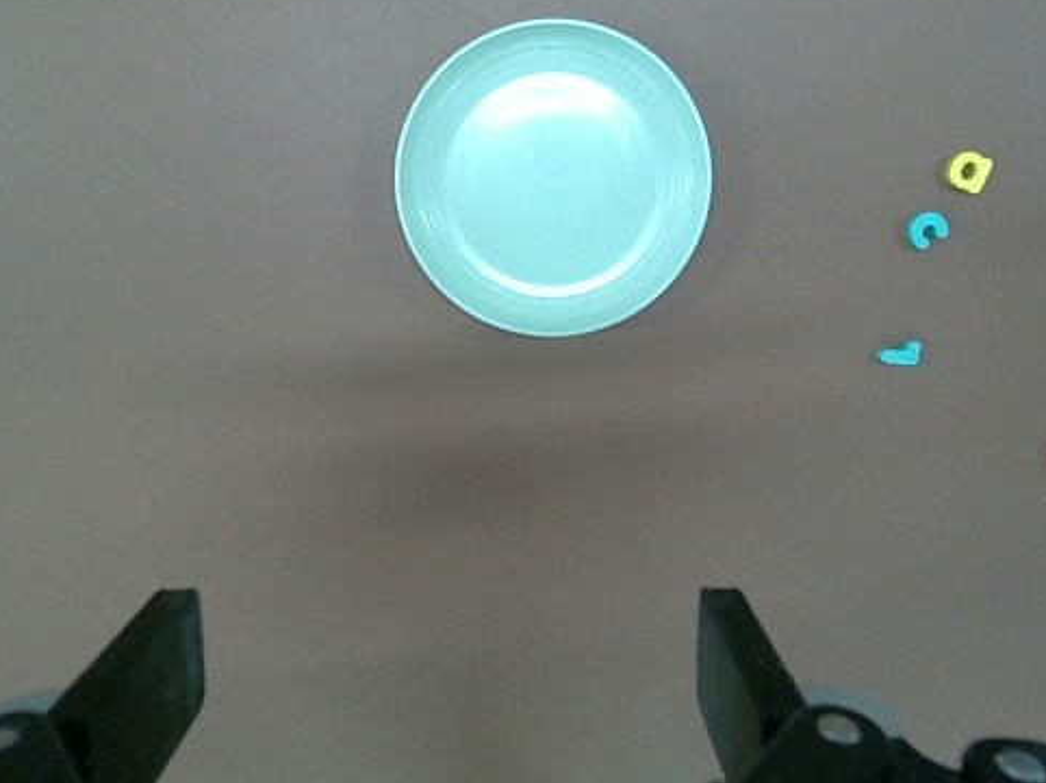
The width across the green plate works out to 20 centimeters.
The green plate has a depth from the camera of 54 centimeters.
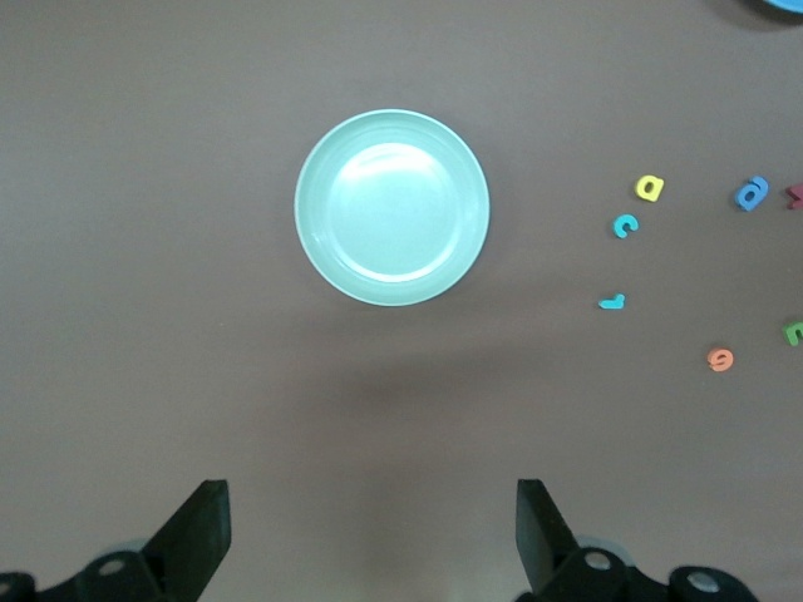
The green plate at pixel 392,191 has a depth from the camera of 51 centimeters.
